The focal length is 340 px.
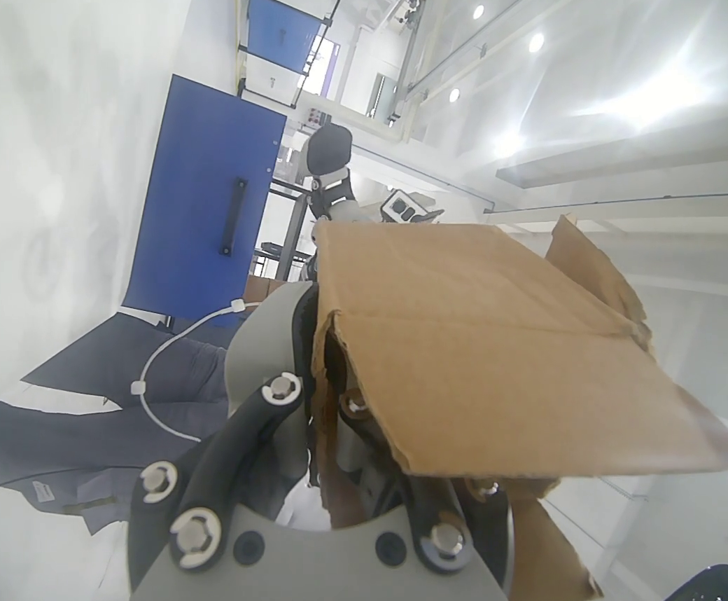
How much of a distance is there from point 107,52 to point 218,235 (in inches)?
13.15

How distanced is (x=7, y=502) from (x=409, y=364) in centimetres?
226.6

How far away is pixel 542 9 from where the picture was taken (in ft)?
14.33

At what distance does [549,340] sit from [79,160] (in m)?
0.36

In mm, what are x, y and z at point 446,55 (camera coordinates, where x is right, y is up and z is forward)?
(1380, 4109, 5843)

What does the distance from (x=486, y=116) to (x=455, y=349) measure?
681.1cm

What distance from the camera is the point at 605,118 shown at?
176.54 inches

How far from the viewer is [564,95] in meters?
4.77

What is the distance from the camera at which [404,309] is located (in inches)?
3.90

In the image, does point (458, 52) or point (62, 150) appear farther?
point (458, 52)

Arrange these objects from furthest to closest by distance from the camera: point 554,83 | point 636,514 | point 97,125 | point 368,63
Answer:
point 368,63, point 554,83, point 636,514, point 97,125

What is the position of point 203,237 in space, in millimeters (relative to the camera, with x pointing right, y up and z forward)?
(-282, 113, 566)

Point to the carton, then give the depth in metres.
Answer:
[482, 366], 0.087 metres

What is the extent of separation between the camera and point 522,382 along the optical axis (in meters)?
0.09

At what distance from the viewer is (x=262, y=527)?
0.06 m

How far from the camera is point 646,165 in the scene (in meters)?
4.45

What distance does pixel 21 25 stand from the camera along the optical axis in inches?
6.10

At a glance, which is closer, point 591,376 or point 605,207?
point 591,376
